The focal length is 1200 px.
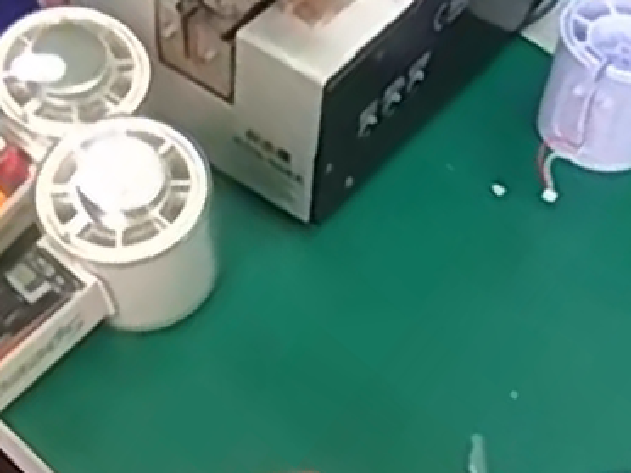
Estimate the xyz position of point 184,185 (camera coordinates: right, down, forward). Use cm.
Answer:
(-4.4, -1.7, 40.0)

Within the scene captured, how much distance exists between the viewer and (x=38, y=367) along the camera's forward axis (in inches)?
15.90

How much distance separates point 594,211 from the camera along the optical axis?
0.486 metres

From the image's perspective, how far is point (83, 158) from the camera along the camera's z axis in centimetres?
40.5

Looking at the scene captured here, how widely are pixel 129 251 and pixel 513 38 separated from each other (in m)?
0.237

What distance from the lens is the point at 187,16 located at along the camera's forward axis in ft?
1.447

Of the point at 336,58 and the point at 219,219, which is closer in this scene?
the point at 336,58

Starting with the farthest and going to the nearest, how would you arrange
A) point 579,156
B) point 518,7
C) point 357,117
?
point 518,7 → point 579,156 → point 357,117

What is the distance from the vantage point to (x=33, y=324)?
0.387m

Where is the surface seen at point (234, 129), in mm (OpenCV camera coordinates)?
(-30, -40, 458)

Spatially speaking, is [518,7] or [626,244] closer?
[626,244]

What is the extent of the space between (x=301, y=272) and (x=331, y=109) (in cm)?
6.7

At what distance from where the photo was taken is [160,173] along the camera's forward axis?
1.326 feet

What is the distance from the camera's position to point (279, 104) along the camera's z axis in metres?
0.429

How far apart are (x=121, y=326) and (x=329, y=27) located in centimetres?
12.8

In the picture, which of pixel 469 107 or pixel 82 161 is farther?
pixel 469 107

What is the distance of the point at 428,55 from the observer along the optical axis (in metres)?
0.471

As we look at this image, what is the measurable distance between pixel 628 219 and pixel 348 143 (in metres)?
0.122

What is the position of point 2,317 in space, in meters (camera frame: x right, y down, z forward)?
(-0.101, 0.026, 0.386)

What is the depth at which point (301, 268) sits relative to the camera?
0.457 meters

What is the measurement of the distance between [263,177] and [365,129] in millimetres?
43

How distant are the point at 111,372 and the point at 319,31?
0.460 ft

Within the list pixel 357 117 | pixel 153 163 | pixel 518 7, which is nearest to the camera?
pixel 153 163
